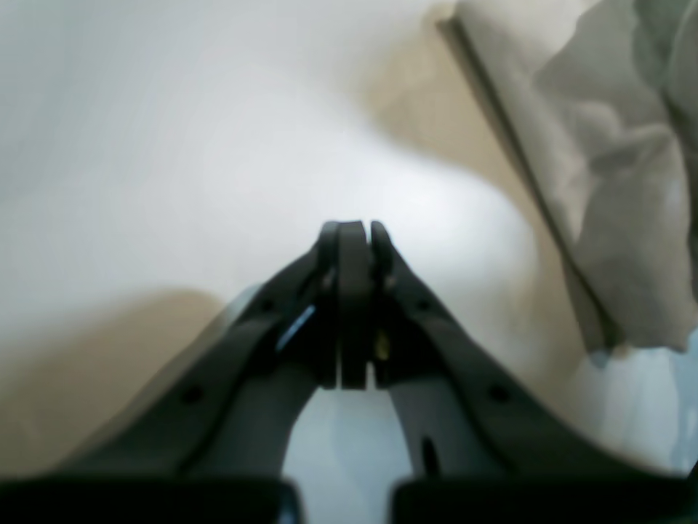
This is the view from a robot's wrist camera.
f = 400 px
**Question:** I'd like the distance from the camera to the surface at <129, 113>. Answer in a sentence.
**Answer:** I'd say 136 mm.

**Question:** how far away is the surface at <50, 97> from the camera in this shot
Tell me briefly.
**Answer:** Around 127 mm.

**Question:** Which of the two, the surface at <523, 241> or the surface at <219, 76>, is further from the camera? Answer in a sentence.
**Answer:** That's the surface at <523, 241>.

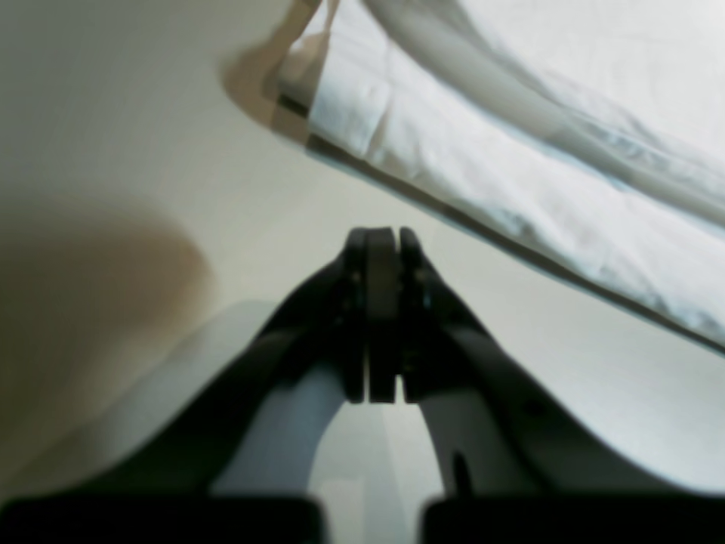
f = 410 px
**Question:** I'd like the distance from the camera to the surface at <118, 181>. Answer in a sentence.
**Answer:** I'd say 161 mm.

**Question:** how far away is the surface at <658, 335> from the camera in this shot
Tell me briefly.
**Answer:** Around 190 mm.

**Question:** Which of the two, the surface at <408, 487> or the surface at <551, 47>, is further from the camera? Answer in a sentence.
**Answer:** That's the surface at <551, 47>.

